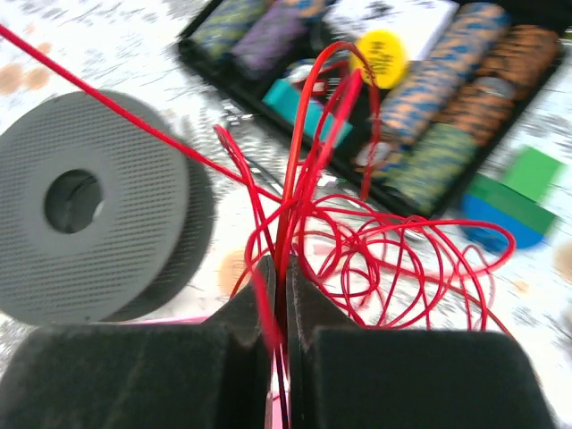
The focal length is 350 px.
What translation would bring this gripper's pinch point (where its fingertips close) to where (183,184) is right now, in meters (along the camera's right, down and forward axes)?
(-0.077, -0.045, 0.120)

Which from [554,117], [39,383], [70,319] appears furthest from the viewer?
[554,117]

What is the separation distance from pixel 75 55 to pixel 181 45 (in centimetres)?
15.3

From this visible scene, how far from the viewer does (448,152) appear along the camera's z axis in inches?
10.42

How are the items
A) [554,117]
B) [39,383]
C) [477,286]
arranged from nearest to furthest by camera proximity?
1. [39,383]
2. [477,286]
3. [554,117]

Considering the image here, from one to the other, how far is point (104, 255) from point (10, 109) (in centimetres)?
26.5

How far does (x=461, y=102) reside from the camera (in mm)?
277

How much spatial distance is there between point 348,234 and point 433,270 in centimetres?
7.6

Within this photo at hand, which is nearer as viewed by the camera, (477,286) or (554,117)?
(477,286)

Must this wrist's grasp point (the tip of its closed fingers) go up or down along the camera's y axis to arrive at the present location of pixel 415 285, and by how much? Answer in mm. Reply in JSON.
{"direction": "down", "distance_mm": 37}

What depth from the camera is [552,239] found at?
284mm

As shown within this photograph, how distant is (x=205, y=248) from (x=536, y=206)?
0.892 feet

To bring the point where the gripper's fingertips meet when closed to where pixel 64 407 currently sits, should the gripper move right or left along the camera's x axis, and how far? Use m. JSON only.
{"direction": "left", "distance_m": 0.018}

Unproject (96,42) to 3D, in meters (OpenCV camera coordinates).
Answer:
(-0.219, -0.202, 0.399)

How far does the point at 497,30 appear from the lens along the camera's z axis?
0.287 m

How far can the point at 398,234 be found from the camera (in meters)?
0.301

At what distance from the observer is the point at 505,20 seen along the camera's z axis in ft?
0.946

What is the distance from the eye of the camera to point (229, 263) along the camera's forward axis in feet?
1.049

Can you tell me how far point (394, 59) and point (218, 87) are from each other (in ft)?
0.515

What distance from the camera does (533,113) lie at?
1.011ft

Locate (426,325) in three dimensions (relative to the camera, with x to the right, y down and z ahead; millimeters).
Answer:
(114, 87, 284)

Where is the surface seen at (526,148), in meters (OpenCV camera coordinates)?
(0.188, -0.054, 0.272)

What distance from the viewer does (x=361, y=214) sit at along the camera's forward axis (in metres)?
0.299

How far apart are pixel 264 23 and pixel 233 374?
0.336 m

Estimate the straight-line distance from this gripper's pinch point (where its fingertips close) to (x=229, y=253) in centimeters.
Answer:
18.0

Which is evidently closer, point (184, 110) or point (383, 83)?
point (383, 83)
